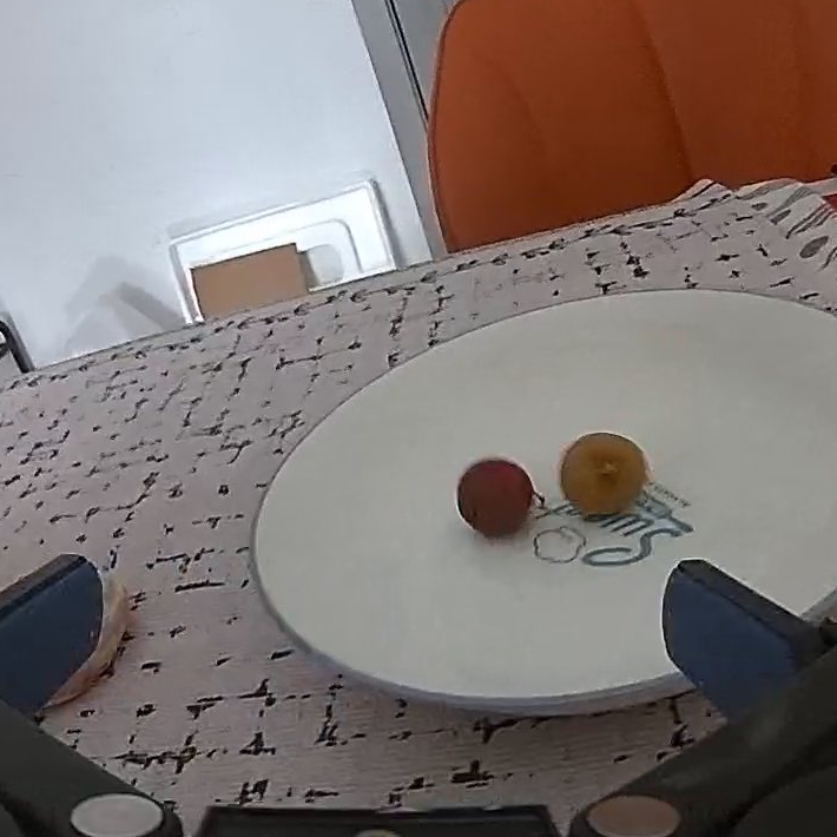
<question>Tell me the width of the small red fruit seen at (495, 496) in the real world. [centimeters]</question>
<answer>About 2.5cm, judging by the image.</answer>
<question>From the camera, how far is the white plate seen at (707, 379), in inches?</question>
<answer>Around 11.9in.</answer>
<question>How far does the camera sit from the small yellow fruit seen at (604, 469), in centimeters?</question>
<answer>The camera is 26.9cm from the small yellow fruit seen at (604, 469).</answer>
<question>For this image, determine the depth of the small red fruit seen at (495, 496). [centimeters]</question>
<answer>I'd estimate 27.2cm.</answer>
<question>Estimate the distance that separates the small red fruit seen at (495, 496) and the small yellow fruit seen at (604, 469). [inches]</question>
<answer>Estimated: 1.4in.</answer>
